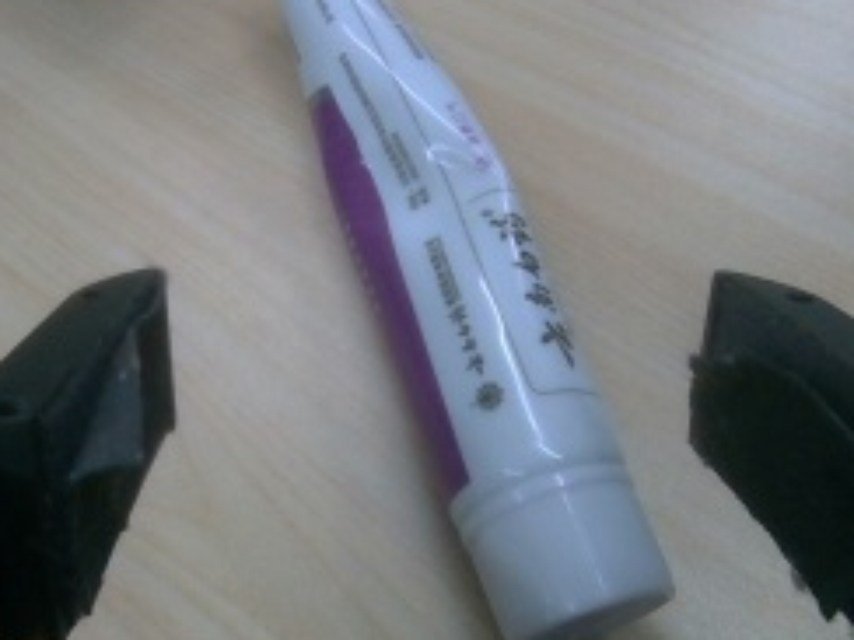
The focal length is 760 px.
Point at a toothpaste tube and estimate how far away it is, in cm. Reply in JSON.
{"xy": [516, 421], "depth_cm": 12.2}
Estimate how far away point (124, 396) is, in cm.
8.2
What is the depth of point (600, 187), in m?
0.184
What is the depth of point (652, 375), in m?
0.154
